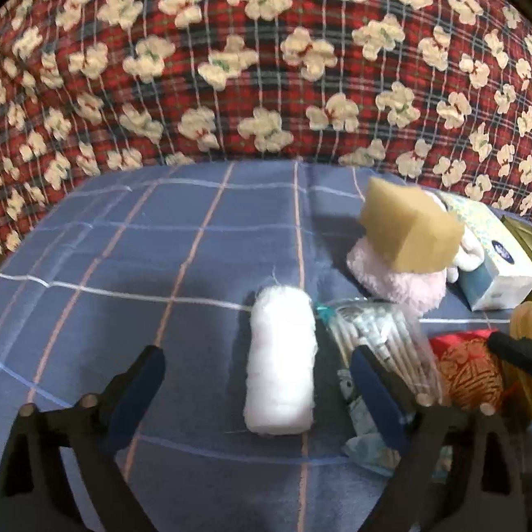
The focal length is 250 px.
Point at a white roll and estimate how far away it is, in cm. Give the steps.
Location: (283, 325)
Edges: (248, 358), (313, 362)
Size in pixels = √((313 − 248)² + (362 − 358)²) = 65 px
True size ≈ 3.2 cm
Distance from the camera = focal length × true size ÷ size in pixels = 250 × 3.2 ÷ 65 = 12.3 cm
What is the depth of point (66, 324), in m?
0.147
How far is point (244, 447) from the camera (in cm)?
10.4
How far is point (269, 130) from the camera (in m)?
0.306
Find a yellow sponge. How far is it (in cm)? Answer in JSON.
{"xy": [410, 233], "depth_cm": 12.3}
